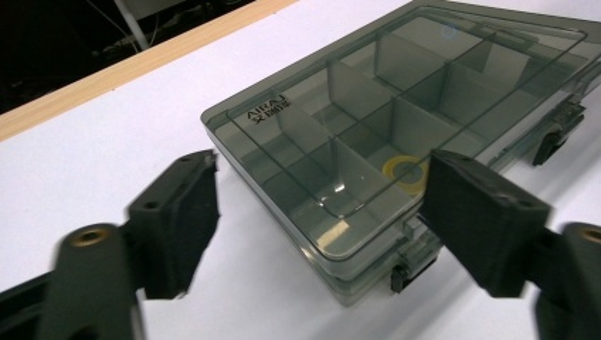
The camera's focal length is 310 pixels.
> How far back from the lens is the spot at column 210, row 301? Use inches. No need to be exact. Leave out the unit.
6
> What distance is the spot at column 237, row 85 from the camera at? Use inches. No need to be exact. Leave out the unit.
11
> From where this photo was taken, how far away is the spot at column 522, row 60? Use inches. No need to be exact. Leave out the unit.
8
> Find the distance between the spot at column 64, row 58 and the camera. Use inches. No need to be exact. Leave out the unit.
53
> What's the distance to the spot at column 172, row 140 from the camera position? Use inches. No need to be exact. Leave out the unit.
10
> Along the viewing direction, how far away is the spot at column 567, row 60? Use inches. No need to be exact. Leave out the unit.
7
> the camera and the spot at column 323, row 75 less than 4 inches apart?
No
